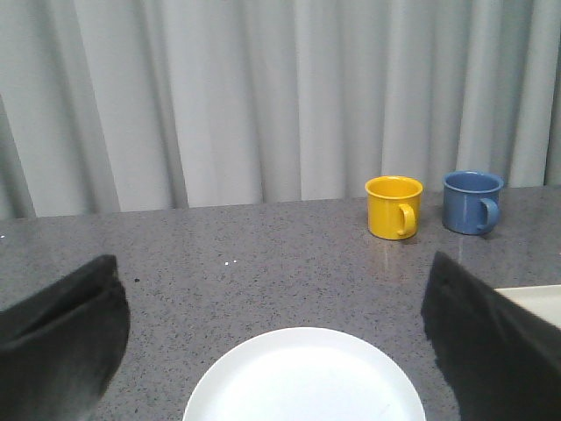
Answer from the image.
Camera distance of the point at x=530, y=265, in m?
Depth: 0.521 m.
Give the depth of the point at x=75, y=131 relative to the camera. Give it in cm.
Somewhere near 71.5 cm.
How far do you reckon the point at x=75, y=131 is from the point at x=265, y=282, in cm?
The distance is about 42.6 cm.
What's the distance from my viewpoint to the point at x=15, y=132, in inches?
I'd say 27.3 in.
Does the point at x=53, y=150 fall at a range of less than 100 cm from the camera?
yes
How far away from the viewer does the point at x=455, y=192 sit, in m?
It's about 0.588 m away.
